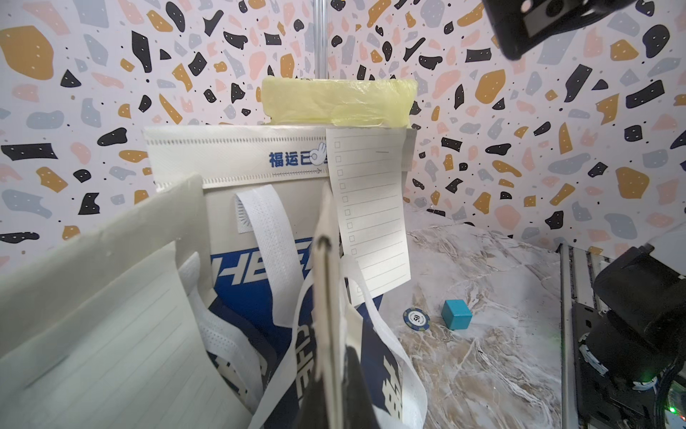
### If the lined slip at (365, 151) and the blue cube at (456, 313) were towed in a line straight toward the camera, would the blue cube at (456, 313) be in front?
no

### In the picture, is moving to the blue cube at (456, 313) from the centre a move towards or away from the right edge?
towards

